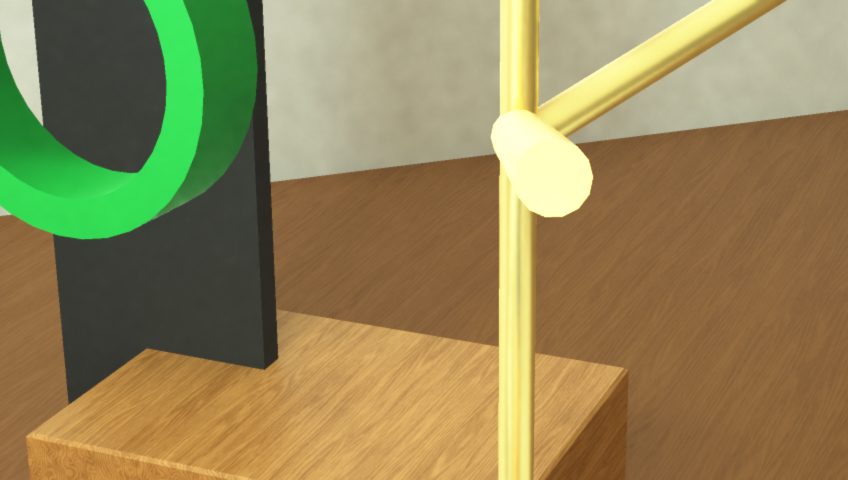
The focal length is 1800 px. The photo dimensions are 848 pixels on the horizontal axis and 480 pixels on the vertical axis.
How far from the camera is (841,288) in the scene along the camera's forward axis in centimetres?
285.2

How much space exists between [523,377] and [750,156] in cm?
311.7

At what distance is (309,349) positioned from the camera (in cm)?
204.5

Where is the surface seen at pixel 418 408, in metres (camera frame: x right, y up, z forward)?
(-0.006, -0.178, 1.902)

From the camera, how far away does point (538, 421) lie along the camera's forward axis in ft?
6.14

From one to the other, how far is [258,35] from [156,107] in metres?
0.15

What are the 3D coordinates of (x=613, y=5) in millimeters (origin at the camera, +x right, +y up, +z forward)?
(367, 454, 3482)

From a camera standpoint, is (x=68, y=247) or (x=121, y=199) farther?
(x=68, y=247)

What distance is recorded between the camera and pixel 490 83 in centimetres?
344.8

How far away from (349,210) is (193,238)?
1246 mm

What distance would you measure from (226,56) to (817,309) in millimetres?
2418

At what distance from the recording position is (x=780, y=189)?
3.29 meters

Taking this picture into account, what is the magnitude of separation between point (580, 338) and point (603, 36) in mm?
985

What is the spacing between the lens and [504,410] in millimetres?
425

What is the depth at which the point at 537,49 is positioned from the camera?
0.39 meters

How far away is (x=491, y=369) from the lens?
199.0 centimetres

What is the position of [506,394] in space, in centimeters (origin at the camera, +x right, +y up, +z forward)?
(1.9, -3.6, 42.3)

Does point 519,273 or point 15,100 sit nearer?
point 519,273

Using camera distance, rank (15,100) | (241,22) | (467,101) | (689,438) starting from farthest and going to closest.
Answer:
(467,101) → (689,438) → (15,100) → (241,22)

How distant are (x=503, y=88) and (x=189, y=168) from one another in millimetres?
99

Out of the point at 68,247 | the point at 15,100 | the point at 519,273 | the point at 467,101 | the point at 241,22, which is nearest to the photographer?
the point at 519,273

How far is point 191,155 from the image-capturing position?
1.495 feet

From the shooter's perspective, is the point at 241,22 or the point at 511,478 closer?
the point at 511,478
